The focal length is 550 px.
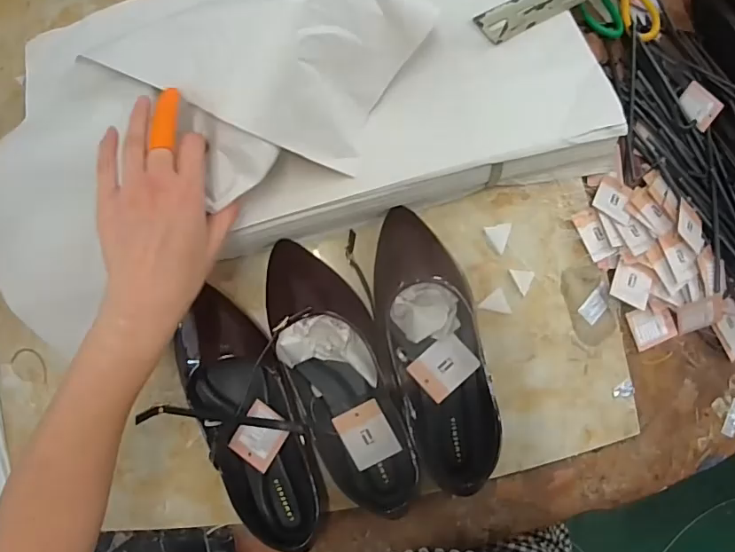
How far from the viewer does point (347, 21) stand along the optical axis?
37.5 cm

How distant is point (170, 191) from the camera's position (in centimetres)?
34.7

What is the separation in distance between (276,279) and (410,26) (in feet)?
0.763

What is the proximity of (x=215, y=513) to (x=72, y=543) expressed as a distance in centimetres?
16.5

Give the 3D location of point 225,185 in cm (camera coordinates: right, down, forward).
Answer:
(-10.3, -6.4, 38.4)

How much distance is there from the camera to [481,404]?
0.446 metres

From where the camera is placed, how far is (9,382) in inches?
17.86

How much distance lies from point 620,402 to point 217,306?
37.4 centimetres

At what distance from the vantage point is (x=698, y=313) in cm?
46.5

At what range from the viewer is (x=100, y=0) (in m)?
0.526

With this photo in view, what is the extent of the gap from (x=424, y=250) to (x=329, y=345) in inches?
4.39

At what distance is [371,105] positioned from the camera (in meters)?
0.418

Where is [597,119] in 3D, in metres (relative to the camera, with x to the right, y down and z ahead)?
(0.198, -0.135, 0.429)

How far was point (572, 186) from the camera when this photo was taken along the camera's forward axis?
0.490m

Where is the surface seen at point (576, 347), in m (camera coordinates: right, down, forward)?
(0.186, 0.067, 0.464)

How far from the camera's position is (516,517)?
0.445 metres

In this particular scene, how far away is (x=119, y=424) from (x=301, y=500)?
17.7cm

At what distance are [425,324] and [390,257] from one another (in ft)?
0.207
